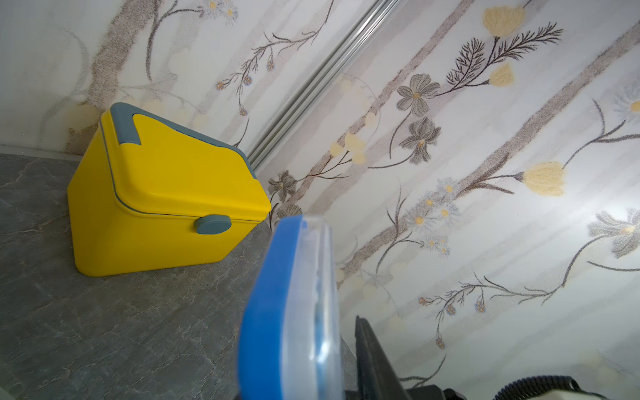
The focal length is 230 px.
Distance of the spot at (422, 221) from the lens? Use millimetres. 556 millimetres
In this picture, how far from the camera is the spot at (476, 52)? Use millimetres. 518 millimetres
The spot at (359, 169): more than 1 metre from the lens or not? No
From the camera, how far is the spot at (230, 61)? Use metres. 0.447 metres
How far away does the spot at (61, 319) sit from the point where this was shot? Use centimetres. 23.6 centimetres
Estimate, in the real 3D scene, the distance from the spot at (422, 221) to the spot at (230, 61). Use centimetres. 53.7 centimetres
